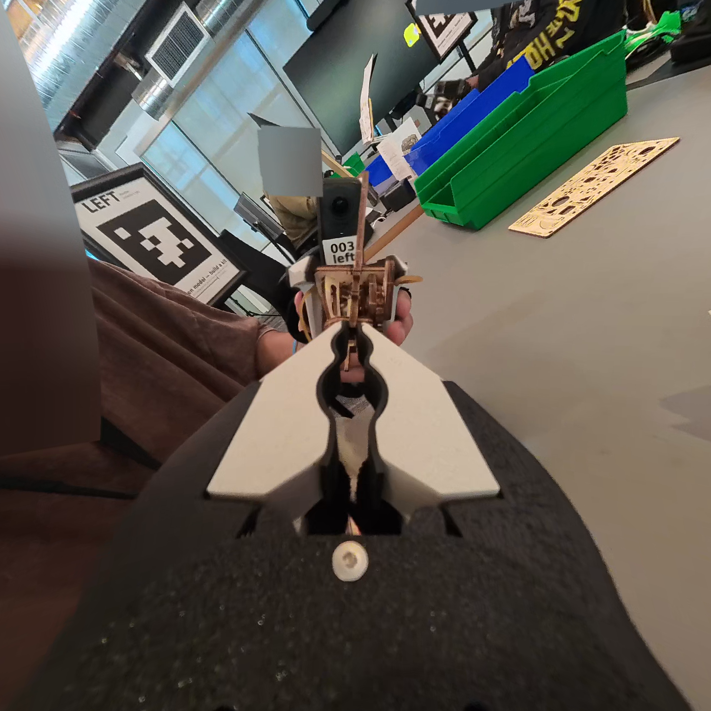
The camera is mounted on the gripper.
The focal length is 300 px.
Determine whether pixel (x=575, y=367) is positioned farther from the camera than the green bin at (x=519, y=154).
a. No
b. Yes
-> a
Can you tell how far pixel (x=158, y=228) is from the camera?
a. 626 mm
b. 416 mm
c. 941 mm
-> a
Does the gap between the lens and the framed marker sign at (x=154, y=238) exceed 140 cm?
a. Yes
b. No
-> b
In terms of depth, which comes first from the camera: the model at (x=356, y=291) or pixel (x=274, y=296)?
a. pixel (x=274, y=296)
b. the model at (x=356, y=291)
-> b
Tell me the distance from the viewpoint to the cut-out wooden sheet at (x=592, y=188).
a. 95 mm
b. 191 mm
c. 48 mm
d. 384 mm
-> d
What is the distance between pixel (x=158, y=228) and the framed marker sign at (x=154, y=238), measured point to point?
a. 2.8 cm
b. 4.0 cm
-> a
